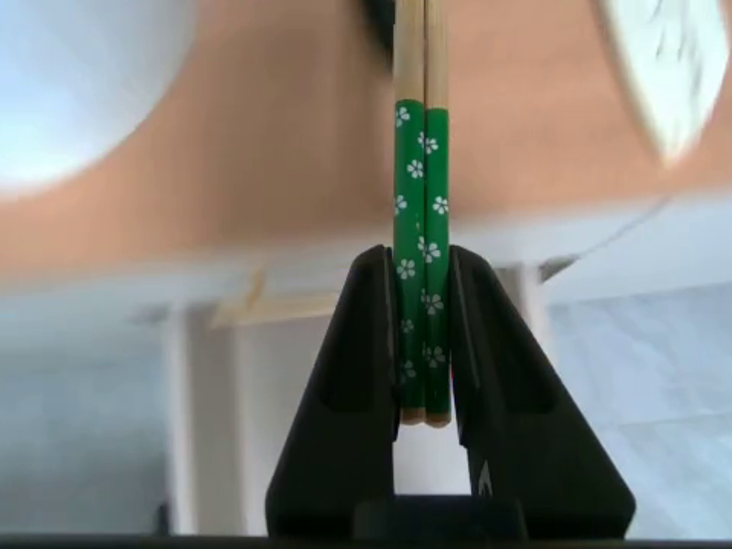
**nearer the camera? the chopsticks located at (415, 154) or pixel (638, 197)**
The chopsticks located at (415, 154).

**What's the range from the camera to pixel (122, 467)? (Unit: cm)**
94.0 centimeters.

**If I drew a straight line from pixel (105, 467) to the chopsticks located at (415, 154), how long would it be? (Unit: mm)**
1030 millimeters.

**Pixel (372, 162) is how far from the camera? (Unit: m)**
0.207 meters.

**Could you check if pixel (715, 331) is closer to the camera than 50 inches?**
Yep.

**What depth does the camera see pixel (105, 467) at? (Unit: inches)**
37.2 inches.

